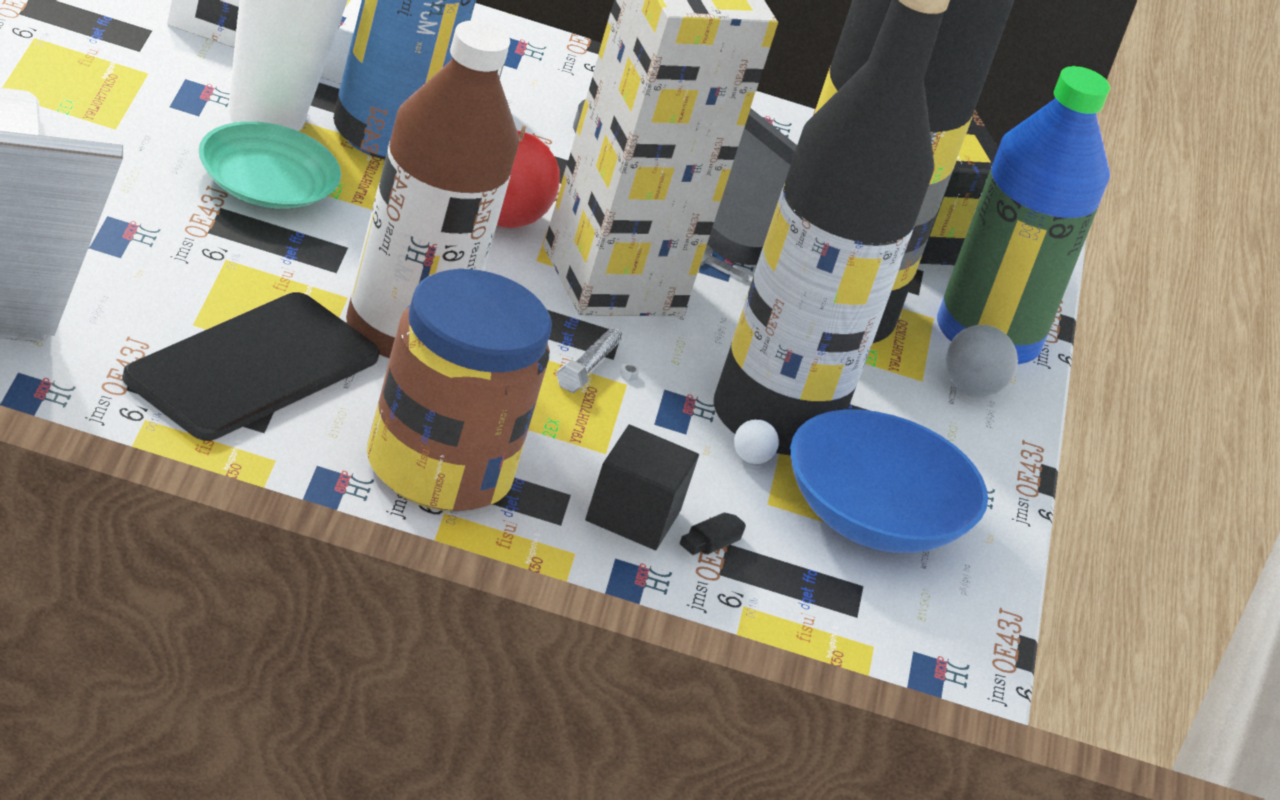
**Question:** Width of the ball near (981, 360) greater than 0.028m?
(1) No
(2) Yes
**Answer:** (2)

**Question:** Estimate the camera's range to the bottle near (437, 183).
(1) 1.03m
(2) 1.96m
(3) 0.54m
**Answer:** (2)

